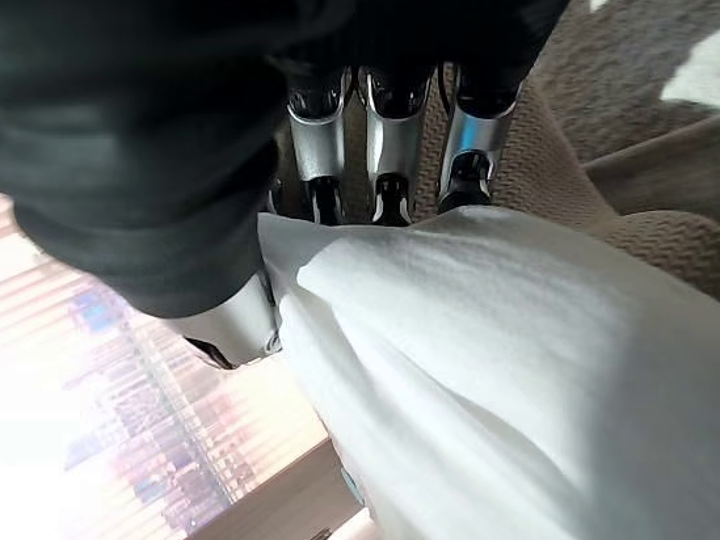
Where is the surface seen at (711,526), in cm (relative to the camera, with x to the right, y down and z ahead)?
(5.9, 4.3, 6.9)

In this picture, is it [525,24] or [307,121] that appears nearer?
[525,24]

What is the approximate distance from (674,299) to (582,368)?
3.0 cm

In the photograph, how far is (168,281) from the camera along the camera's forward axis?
0.076m

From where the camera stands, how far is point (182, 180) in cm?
6.0

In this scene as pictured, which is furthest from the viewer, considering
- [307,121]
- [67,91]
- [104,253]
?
[307,121]

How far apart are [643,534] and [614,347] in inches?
1.28

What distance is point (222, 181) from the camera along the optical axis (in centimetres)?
6.8

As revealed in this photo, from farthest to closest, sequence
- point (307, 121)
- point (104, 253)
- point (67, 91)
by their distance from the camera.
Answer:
point (307, 121) → point (104, 253) → point (67, 91)

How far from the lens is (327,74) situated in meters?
0.114

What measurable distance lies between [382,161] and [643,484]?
0.111m

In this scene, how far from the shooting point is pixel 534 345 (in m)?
0.087

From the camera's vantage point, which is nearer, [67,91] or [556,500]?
[67,91]

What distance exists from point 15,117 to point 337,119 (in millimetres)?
93

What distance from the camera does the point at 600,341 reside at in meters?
0.084

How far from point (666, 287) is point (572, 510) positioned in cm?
5.5

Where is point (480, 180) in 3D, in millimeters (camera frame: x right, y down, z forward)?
(39, -29, 140)

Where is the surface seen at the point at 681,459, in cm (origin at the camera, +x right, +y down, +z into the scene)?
(5.7, 3.4, 7.5)

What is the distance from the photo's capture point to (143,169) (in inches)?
2.19

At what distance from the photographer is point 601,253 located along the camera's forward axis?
102mm

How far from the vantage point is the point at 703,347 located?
87 millimetres

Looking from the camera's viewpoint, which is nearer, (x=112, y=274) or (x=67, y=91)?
(x=67, y=91)

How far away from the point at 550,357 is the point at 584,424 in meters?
0.014
